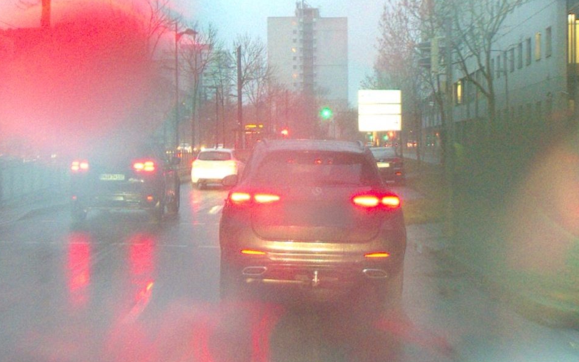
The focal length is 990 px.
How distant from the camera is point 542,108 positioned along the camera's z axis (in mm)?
52951

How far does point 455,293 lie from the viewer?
8930mm

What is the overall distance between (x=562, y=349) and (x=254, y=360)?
268 centimetres

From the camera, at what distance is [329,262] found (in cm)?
894

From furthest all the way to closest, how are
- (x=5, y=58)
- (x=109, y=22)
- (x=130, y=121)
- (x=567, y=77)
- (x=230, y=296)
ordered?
1. (x=5, y=58)
2. (x=567, y=77)
3. (x=109, y=22)
4. (x=130, y=121)
5. (x=230, y=296)

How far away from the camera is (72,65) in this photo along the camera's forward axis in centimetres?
6695

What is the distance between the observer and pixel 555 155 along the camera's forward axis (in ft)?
158

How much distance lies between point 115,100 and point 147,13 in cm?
2219

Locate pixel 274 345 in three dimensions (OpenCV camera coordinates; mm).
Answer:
(-137, 1385, 8808)

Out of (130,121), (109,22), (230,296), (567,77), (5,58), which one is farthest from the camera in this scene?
(5,58)

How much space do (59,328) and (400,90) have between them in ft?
185

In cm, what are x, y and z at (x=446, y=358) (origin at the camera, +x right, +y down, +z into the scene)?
(136, 146, 857)

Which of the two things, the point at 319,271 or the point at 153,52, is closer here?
the point at 319,271

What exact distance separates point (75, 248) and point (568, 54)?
113ft

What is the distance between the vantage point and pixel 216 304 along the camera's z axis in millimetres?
8807

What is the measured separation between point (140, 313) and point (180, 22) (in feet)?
99.8

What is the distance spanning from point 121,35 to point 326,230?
1264 inches

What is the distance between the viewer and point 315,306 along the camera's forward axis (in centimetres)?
888

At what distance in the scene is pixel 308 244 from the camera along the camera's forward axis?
29.4 ft

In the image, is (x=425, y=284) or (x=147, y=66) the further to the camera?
(x=147, y=66)

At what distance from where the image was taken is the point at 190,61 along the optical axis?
167 feet

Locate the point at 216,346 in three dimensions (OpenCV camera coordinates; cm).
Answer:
(-64, 139, 878)
